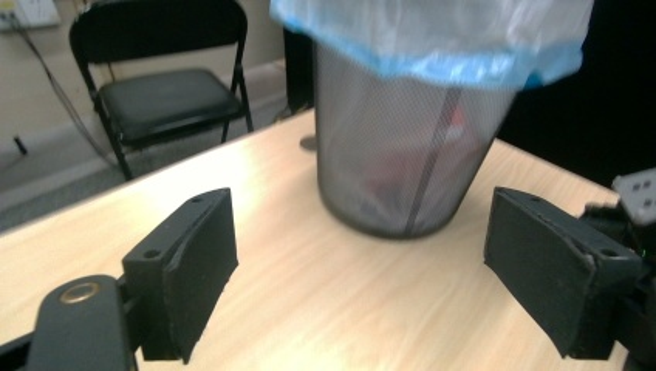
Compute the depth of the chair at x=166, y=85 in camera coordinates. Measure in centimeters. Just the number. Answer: 116.4
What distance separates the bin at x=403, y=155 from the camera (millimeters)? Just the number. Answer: 308
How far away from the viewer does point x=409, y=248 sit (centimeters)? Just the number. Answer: 38.5
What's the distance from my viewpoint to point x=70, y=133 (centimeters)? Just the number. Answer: 137.1
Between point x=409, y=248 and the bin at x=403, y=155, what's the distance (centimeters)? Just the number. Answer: 12.8
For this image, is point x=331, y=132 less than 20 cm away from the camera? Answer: No.
